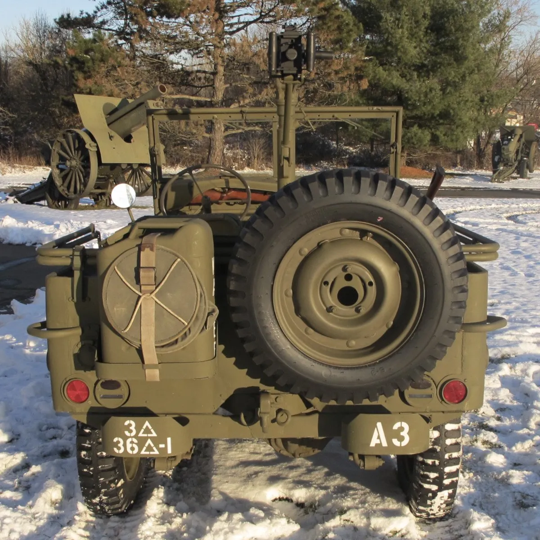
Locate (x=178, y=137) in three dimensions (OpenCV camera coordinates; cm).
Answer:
(-223, -325, 1462)

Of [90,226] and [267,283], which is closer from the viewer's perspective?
[267,283]

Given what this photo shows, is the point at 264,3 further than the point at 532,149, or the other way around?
the point at 532,149

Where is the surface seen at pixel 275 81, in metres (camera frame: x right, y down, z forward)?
(0.03, -1.03, 3.28)

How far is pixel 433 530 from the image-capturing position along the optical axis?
2.67 m

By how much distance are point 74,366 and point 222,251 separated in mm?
773

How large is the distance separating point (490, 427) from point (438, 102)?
61.2 feet

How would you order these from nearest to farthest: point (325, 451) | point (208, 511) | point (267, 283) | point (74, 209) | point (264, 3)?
point (267, 283) → point (208, 511) → point (325, 451) → point (74, 209) → point (264, 3)

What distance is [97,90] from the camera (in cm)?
1667

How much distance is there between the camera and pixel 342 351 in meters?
2.30

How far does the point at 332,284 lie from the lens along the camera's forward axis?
7.36 feet

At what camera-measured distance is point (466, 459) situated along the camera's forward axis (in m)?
3.31

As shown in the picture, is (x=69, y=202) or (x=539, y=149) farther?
(x=539, y=149)

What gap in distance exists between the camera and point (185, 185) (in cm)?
379

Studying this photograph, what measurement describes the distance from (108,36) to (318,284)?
57.3ft

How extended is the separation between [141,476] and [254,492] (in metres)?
0.58

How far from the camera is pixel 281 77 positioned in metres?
3.13

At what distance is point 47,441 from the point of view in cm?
355

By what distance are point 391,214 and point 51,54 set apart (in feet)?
102

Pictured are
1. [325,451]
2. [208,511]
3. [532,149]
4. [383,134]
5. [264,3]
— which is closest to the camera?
[208,511]

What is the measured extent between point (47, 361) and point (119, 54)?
1575cm

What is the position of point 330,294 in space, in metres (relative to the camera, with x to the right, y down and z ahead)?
(0.23, 0.09, 2.24)

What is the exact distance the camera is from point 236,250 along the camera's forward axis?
221cm
